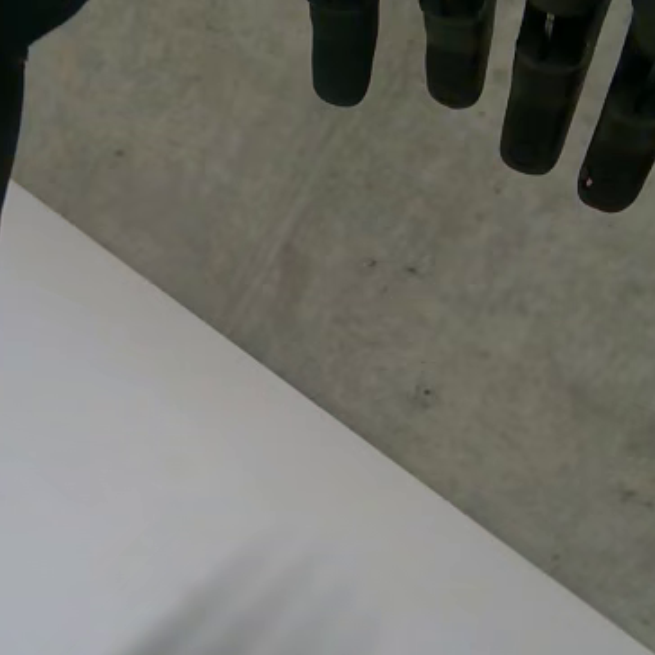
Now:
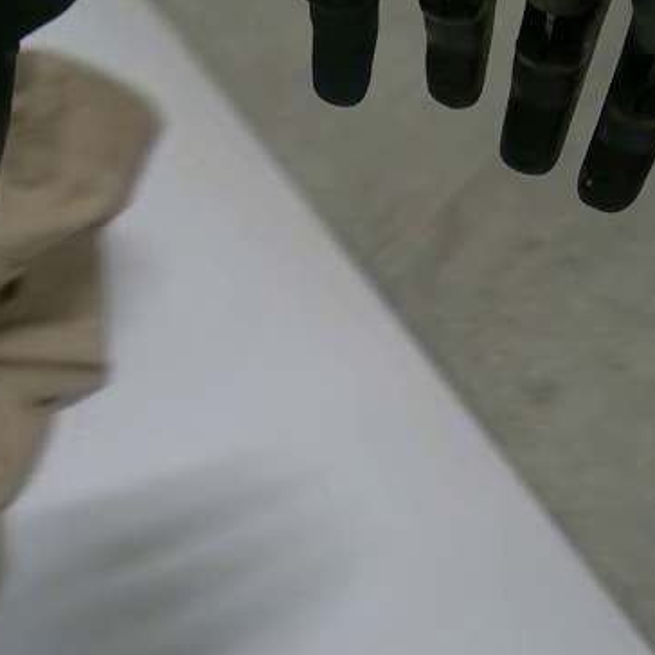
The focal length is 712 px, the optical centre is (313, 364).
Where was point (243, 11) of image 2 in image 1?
[32, 110]
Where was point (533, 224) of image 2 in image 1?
[367, 245]
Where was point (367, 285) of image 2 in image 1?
[230, 343]
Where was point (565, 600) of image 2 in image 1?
[502, 587]
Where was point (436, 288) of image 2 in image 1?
[296, 329]
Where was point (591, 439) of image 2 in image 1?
[479, 429]
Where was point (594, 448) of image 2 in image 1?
[485, 436]
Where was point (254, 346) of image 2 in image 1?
[133, 439]
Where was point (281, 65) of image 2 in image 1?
[85, 154]
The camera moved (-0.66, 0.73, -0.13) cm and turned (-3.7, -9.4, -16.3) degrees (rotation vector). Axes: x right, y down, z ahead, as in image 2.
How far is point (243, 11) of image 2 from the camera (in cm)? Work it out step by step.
Match in image 1: (32, 110)
Lens distortion: small
Without the rotation = (32, 110) rotated by (3.7, 9.4, 16.3) degrees = (239, 17)
Disparity in y = 17 − 11 = 6 px, too small to triangulate
Depth by eye ≈ 82.2 cm
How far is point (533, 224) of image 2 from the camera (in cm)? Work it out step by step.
Match in image 1: (367, 245)
Lens distortion: small
Without the rotation = (367, 245) rotated by (3.7, 9.4, 16.3) degrees = (527, 231)
Disparity in y = 231 − 224 = 7 px, too small to triangulate
Depth by eye ≈ 66.2 cm
